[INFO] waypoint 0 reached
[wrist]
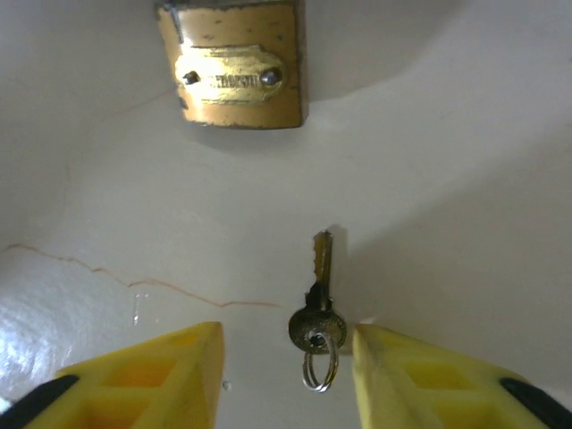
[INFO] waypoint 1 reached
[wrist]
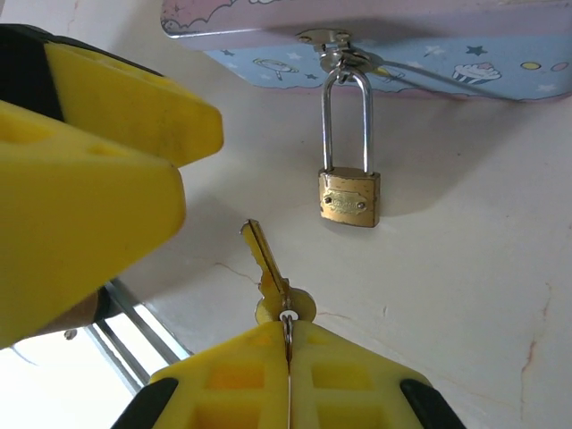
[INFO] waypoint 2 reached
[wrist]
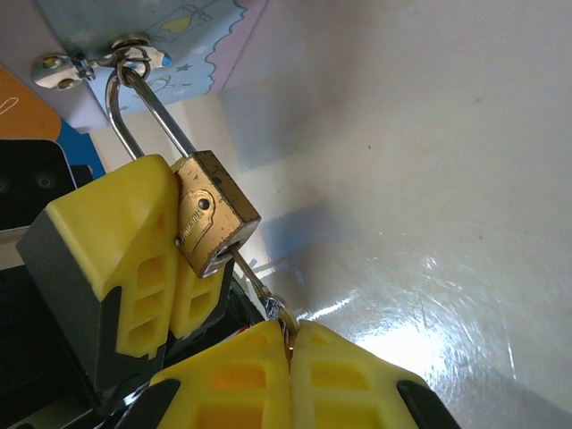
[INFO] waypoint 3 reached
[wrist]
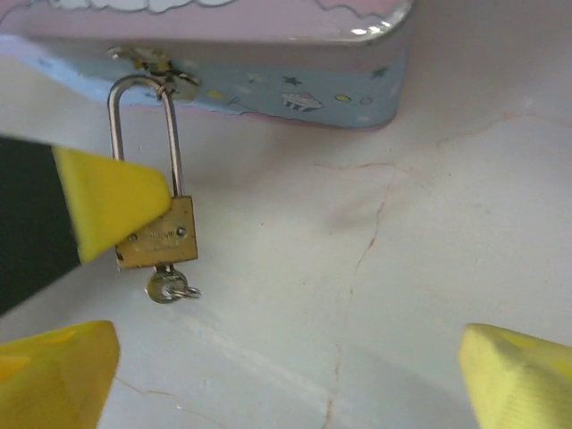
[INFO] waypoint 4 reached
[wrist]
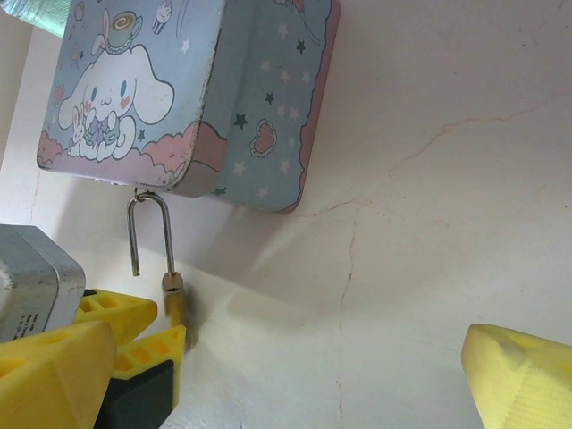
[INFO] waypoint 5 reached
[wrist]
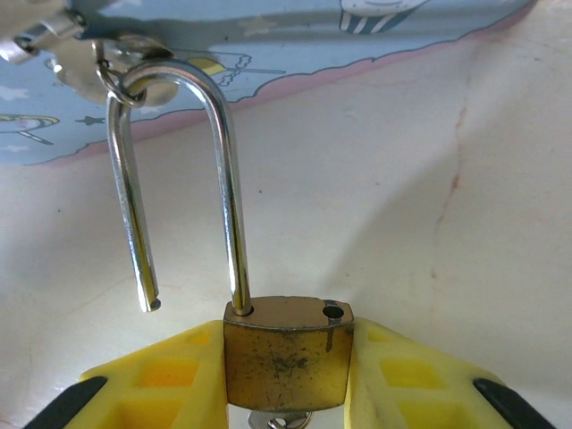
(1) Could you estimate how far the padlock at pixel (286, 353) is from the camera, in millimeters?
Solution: Its depth is about 77 mm.
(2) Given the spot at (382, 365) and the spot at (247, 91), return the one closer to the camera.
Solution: The spot at (382, 365) is nearer the lens.
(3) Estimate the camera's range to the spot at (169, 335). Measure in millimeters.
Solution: Estimated at 116 mm.
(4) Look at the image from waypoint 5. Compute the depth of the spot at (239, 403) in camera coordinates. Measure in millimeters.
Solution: Looks like 81 mm.
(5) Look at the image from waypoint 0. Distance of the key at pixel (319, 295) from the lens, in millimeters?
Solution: Around 93 mm.
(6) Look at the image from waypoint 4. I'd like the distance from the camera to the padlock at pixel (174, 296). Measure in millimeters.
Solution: Somewhere near 210 mm.
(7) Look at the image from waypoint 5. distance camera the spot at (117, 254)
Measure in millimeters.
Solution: Somewhere near 122 mm.
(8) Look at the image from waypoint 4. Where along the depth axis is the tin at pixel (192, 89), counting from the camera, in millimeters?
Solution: Looks like 132 mm.
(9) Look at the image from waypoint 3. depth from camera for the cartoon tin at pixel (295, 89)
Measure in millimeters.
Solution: About 128 mm.
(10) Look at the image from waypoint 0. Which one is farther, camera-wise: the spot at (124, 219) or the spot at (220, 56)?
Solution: The spot at (124, 219), by depth.
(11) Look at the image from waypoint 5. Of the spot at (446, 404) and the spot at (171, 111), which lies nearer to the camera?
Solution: Closer: the spot at (446, 404)
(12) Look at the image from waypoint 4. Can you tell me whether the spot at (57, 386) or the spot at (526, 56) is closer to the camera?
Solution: The spot at (57, 386) is the nearer one.
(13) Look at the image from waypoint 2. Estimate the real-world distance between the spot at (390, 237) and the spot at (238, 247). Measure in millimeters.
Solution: My estimate is 44 mm.
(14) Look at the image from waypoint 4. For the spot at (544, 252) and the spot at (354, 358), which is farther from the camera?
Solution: Looks like the spot at (354, 358).
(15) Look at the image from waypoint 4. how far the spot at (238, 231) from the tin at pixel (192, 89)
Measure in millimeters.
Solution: The distance is about 98 mm.
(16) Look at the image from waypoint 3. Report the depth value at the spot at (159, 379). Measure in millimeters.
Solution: Depth: 175 mm.
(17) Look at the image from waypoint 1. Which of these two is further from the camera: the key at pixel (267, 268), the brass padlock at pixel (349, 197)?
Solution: The brass padlock is the farther one.
